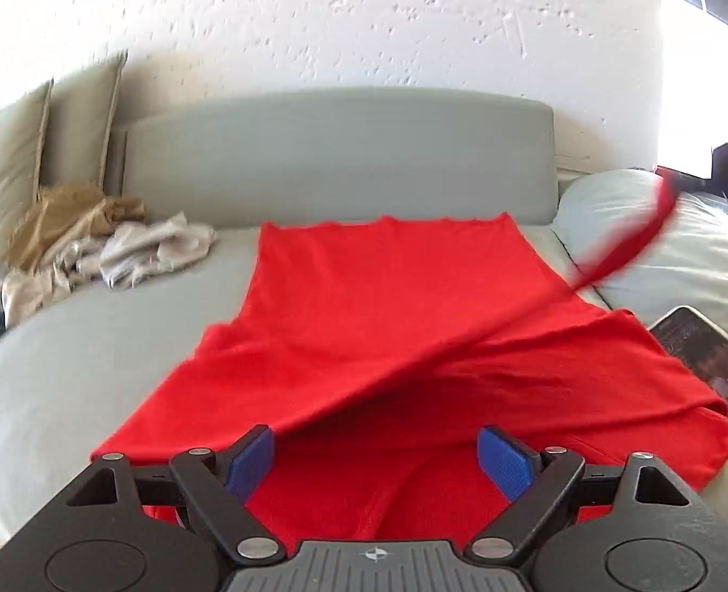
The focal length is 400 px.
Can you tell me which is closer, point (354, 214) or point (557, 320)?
point (557, 320)

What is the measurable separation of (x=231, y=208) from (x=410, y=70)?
1.502ft

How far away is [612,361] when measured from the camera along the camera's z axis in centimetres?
27.3

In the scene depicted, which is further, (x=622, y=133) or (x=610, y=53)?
(x=622, y=133)

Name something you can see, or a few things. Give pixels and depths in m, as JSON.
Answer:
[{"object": "sofa", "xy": [77, 345], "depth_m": 0.346}]

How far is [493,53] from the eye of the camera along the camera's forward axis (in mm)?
701

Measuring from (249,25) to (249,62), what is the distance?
9.0cm

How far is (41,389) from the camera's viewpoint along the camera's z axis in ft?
0.88

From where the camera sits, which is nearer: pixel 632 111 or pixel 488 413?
pixel 488 413

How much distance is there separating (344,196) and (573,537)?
2.210 ft

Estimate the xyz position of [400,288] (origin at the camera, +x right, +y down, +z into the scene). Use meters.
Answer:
(0.040, -0.008, 0.439)

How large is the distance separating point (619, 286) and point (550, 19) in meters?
0.64

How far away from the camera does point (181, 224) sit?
22.68 inches

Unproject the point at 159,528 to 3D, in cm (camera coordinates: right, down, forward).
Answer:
(-3.8, 4.1, 5.7)

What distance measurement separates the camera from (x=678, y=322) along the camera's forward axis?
0.32 meters

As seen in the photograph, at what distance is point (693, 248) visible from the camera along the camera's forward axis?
391mm

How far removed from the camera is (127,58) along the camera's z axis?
2.362ft

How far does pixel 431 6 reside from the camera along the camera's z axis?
662 millimetres
